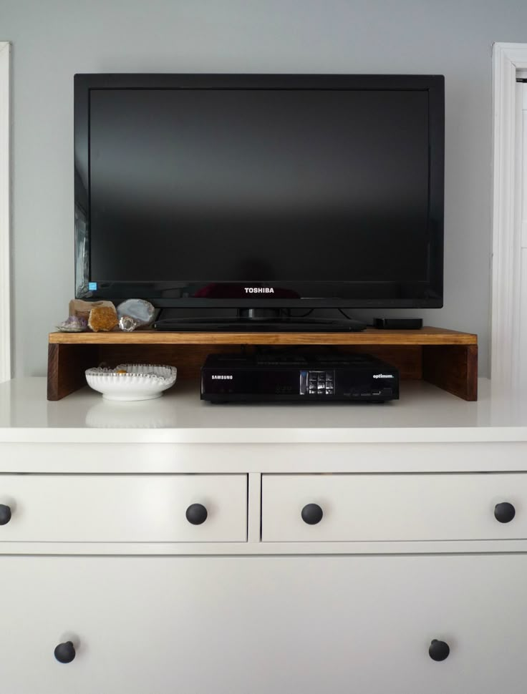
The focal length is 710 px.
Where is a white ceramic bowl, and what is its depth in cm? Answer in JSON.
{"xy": [132, 381], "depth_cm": 128.8}
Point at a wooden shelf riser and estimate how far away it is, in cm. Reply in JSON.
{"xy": [191, 358], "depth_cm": 156.3}
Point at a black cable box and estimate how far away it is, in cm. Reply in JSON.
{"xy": [297, 378], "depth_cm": 124.8}
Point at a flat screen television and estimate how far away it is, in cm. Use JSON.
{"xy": [260, 191], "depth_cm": 139.7}
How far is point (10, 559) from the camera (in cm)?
112.6
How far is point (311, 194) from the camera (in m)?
1.396
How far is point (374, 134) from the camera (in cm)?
139.0
